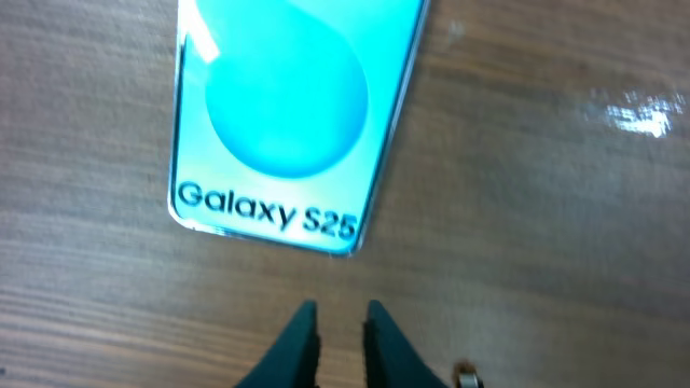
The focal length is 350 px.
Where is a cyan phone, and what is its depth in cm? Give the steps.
Location: (295, 65)
Edge pixels: (176, 116), (394, 128)
Size in pixels = √((394 − 176)² + (128 − 116)²) = 218 px
Real size ≈ 7.1 cm
Depth = focal length × real size / size in pixels = 350 × 7.1 / 218 = 11.4 cm
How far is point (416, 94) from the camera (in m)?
0.12
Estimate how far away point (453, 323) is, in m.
0.15
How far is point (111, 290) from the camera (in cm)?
14.3
